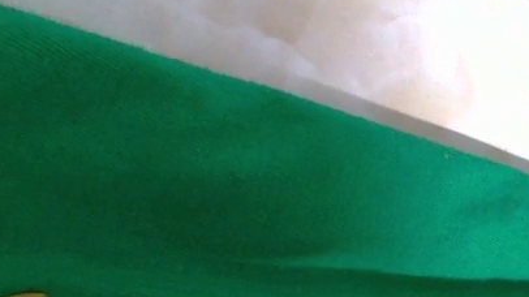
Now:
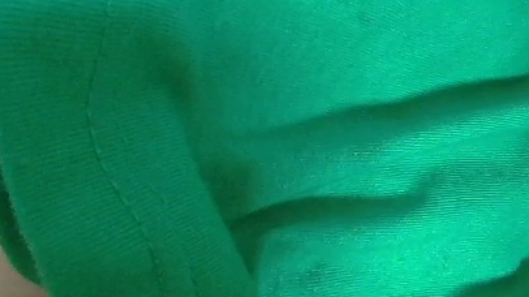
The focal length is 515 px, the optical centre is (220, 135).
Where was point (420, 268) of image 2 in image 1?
out of view
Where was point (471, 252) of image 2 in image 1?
out of view
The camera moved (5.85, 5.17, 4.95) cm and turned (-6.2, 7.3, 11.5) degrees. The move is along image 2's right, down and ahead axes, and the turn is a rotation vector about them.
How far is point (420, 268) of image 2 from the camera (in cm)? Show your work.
In image 1: out of view, so can't triangulate
Estimated depth ≈ 13.0 cm
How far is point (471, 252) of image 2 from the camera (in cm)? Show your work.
In image 1: out of view, so can't triangulate
Estimated depth ≈ 14.1 cm
